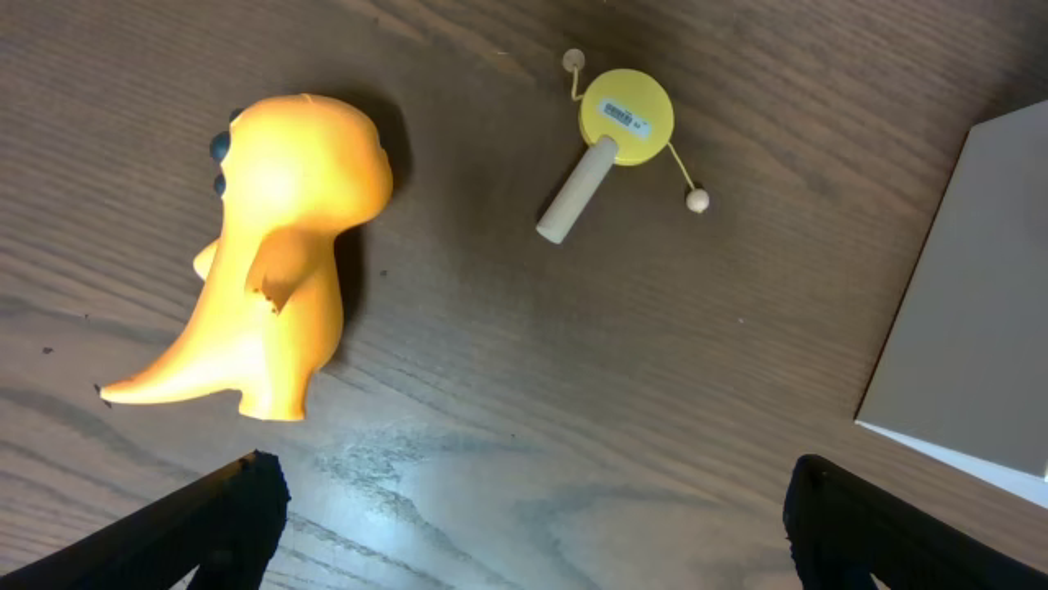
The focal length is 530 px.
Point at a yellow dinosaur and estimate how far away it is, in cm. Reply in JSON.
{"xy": [303, 163], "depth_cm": 21.2}
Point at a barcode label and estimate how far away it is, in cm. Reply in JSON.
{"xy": [613, 112], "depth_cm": 27.4}
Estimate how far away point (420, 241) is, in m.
0.27
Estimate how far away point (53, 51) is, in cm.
25.8
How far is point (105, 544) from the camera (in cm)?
6.4
